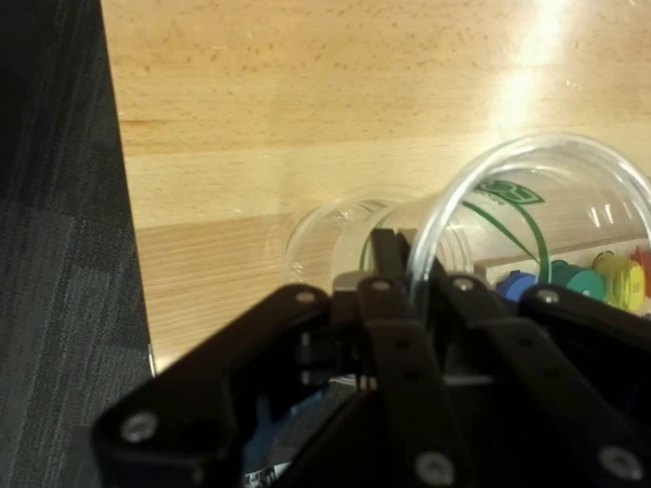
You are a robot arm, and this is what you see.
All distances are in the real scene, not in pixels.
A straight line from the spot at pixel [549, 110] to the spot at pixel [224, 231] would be 24.6 cm long.
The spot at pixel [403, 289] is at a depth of 13.0 cm.
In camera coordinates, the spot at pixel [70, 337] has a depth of 117.0 cm.
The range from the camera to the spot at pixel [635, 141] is 38.2 cm.
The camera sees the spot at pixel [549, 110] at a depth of 35.6 cm.
